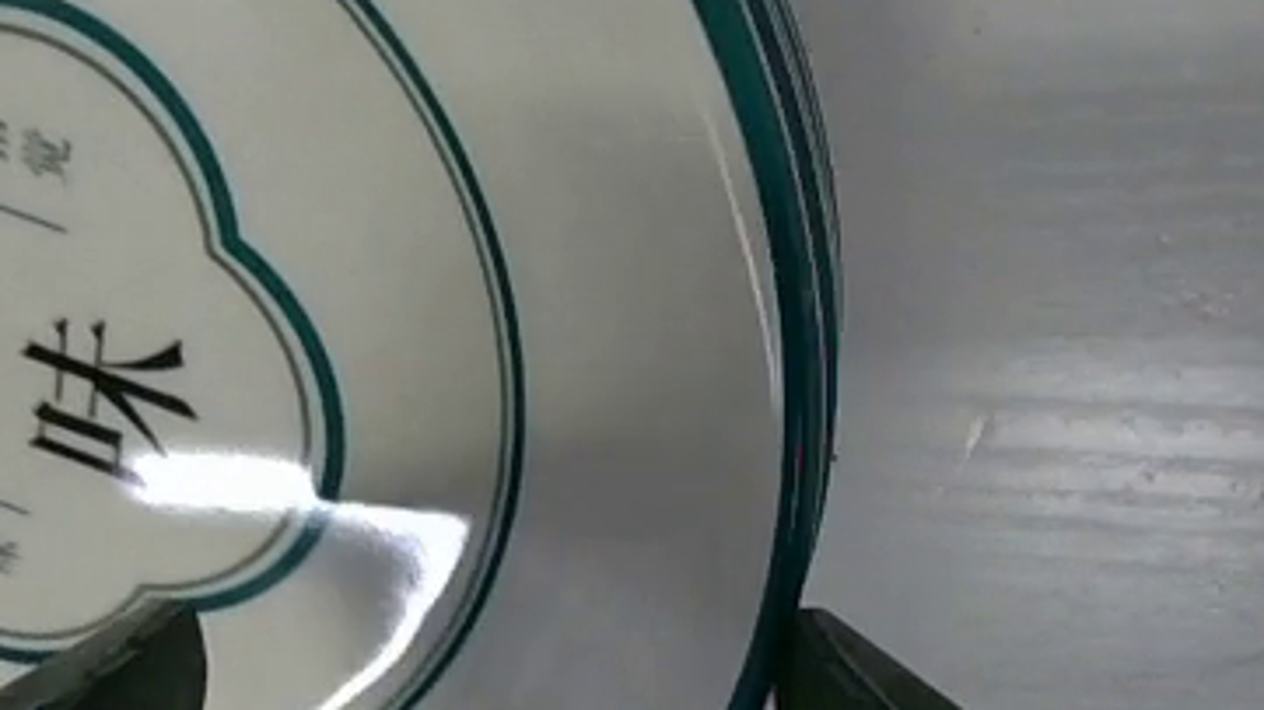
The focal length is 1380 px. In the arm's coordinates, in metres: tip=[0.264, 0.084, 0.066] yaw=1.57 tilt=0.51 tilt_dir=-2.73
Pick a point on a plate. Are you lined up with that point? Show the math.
Plate: pixel (71, 138)
Where the gripper would land: (523, 557)
Error right in the picture ≈ -0.053 m
Error up in the picture ≈ 0.048 m
Picture right, in the arm's axes = (cos(yaw), sin(yaw)) = (cos(1.57), sin(1.57)) = (0.001, 1.000)
Picture up, in the arm's axes = (-sin(yaw), cos(yaw)) = (-1.000, 0.001)
Move = error right * picture right + error up * picture up = -0.053 * (0.001, 1.000) + 0.048 * (-1.000, 0.001) = (-0.048, -0.053) m
New position = tip + move = (0.264, 0.084) + (-0.048, -0.053) = (0.216, 0.031) m
Length of the move = sqrt((-0.048)^2 + (-0.053)^2) = 0.072 m
Lined up (within 0.02 m)? 0.072 >= 0.02, so no
